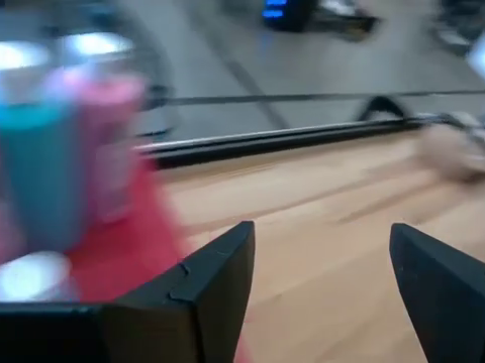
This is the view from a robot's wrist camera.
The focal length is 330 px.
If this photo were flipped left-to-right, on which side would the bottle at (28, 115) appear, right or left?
right

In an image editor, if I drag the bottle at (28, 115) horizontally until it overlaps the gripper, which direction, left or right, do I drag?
right

